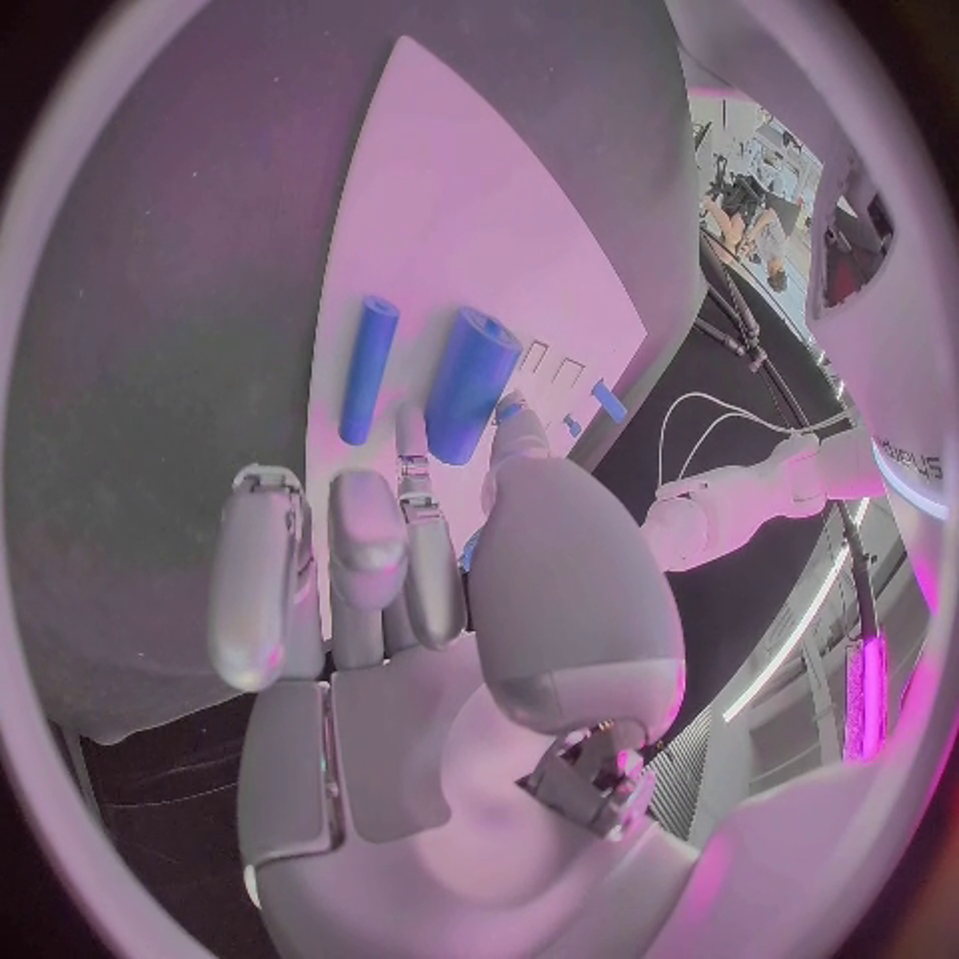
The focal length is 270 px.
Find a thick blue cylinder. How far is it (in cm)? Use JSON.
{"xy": [478, 364], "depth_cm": 11.2}
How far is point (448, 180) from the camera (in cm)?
7.6
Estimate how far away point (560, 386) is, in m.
0.193
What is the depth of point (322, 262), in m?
0.072
